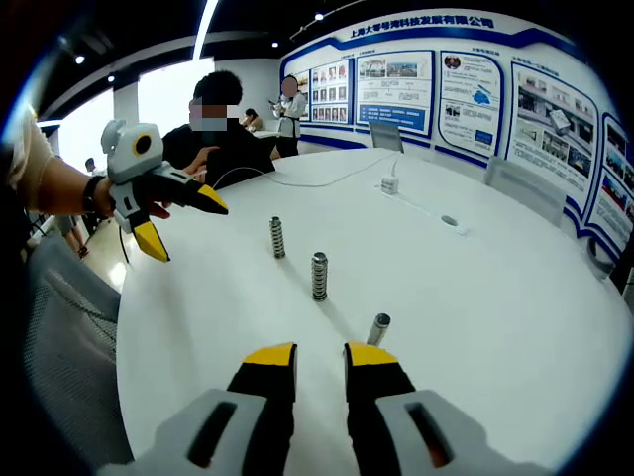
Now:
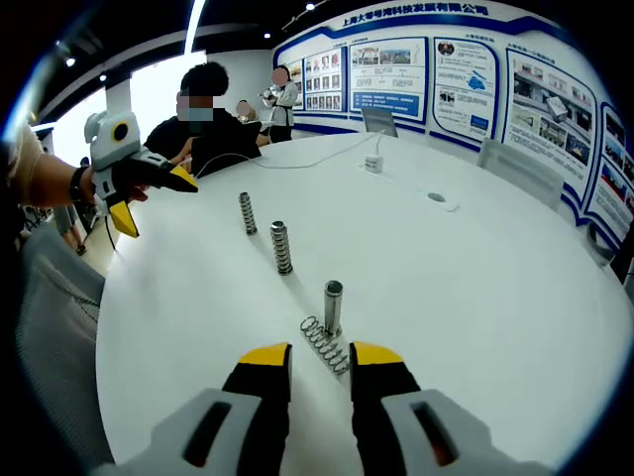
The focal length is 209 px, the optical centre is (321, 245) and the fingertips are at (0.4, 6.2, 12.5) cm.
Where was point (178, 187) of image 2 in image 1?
[206, 208]
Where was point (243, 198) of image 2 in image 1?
[274, 223]
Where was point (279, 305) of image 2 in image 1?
[313, 328]
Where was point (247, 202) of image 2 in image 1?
[278, 227]
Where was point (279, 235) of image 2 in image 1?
[320, 266]
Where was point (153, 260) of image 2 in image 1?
[173, 276]
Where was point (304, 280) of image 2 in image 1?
[339, 307]
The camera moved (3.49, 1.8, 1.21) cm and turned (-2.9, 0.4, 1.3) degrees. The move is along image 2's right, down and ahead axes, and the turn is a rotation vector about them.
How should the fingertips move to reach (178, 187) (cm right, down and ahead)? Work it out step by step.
Match in image 1: (206, 208)
Lens distortion: too large to triangulate
Estimated depth ≈ 20.5 cm
Right of the camera ≈ -17.5 cm
Down from the camera ≈ -7.0 cm
Offset = (right, down, depth) - fingertips = (-17.5, -7.0, 20.5) - (0.4, 6.2, 12.5) = (-17.9, -13.2, 8.0) cm
Between the fingers? no
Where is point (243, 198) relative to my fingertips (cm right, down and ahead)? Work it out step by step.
Match in image 1: (274, 223)
Lens distortion: too large to triangulate
Estimated depth ≈ 23.8 cm
Right of the camera ≈ -9.6 cm
Down from the camera ≈ -5.7 cm
Offset = (right, down, depth) - fingertips = (-9.6, -5.7, 23.8) - (0.4, 6.2, 12.5) = (-10.0, -11.9, 11.3) cm
Between the fingers? no
